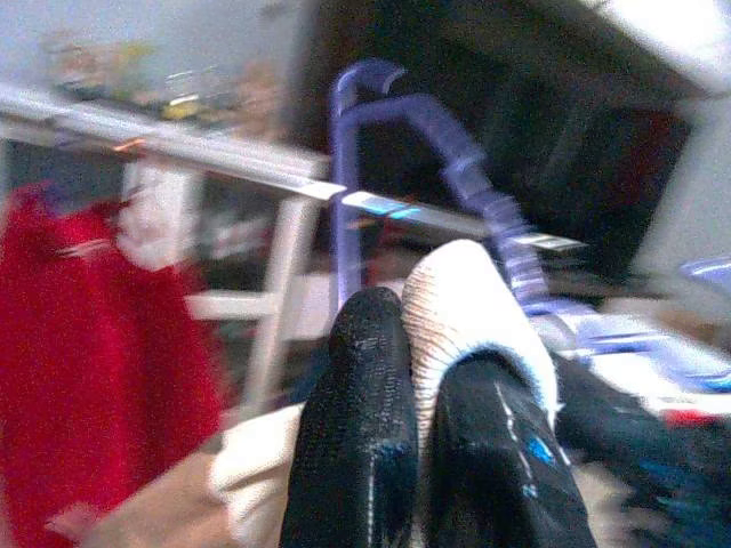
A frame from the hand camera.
Input: How far is it from the spot at [102, 87] over to the spot at [417, 331], in meters? Digits only.
Output: 1.043
Input: How far from the spot at [321, 400] is the spot at [62, 53], in meters? Digits only.
Output: 1.075
Input: If you measured from the camera, how much farther would the spot at [62, 53] be than the spot at [419, 314], in meters? Digits only.
Output: 0.790
Input: Please tell me the depth of the spot at [150, 80] as seen from the camera. Report lengths in meters. Digits only.
Output: 0.907
Input: What is the distance between the camera and the spot at [496, 307], in meters? Digits only.
Output: 0.075
Input: Tell me how far into the scene the spot at [417, 331] sits, measured from the camera. Report lengths in meters. Digits only.
Output: 0.073
Input: Is the spot at [102, 87] further back in the scene than the spot at [321, 400]?
Output: Yes.
